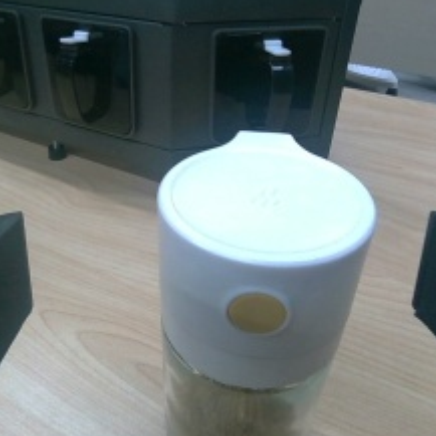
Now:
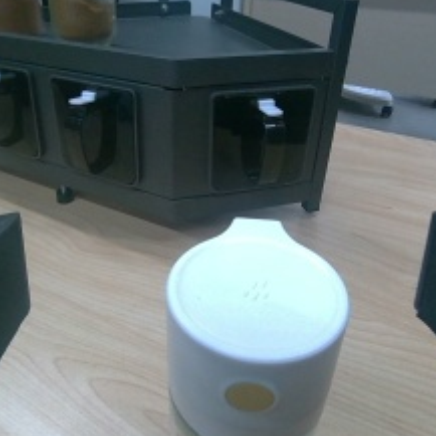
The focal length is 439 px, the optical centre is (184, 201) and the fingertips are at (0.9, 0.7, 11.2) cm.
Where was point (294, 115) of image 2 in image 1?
[302, 59]
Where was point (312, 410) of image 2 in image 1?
[328, 339]
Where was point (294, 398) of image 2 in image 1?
[309, 317]
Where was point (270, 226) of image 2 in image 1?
[280, 138]
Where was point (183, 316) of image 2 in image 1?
[178, 220]
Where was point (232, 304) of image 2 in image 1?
[236, 209]
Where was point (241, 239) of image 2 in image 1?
[247, 149]
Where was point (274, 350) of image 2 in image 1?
[287, 253]
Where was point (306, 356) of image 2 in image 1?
[325, 260]
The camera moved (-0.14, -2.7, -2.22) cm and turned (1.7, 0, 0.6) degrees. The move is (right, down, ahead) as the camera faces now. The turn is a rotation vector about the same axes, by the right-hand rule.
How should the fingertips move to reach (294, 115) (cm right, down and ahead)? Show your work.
Match in image 1: (302, 59)
Lens distortion: small
Corrected for the turn = (302, 59) rotated by (-1.7, 0, -0.6) degrees = (300, 72)
Disparity in y = 72 - 115 = -43 px
Pixels from centre = 72 - 201 = -129 px
Depth = (focal length * move down - pixels from centre * move ahead) / disparity = (439 * (-2.7) - (-129) * (-2.22)) / (-43) = (-1185.3 - 286.38) / (-43) = -1471.68 / (-43) = 34.2 cm
Right of the camera = (x - centre x) * depth / focal length = (294 - 184) * 34.2 / 439 = 8.6 cm
Down from the camera = (y - centre y) * depth / focal length = (115 - 201) * 34.2 / 439 = -6.7 cm
From the fingertips = (right, down, depth) - fingertips = (8.6, -6.7, 34.2) - (0.9, 0.7, 11.2) = (7.7, -7.4, 23.0) cm
Between the fingers? no
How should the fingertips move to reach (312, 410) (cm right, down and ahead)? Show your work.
Match in image 1: (328, 339)
Lens distortion: small
Corrected for the turn = (328, 339) rotated by (-1.7, 0, -0.6) degrees = (331, 352)
Disparity in y = 352 - 410 = -58 px
Pixels from centre = 352 - 201 = 151 px
Depth = (focal length * move down - pixels from centre * move ahead) / disparity = (439 * (-2.7) - 151 * (-2.22)) / (-58) = (-1185.3 - (-335.22)) / (-58) = -850.08 / (-58) = 14.7 cm
Right of the camera = (x - centre x) * depth / focal length = (312 - 184) * 14.7 / 439 = 4.3 cm
Down from the camera = (y - centre y) * depth / focal length = (410 - 201) * 14.7 / 439 = 7.0 cm
From the fingertips = (right, down, depth) - fingertips = (4.3, 7.0, 14.7) - (0.9, 0.7, 11.2) = (3.4, 6.3, 3.5) cm
Between the fingers? no
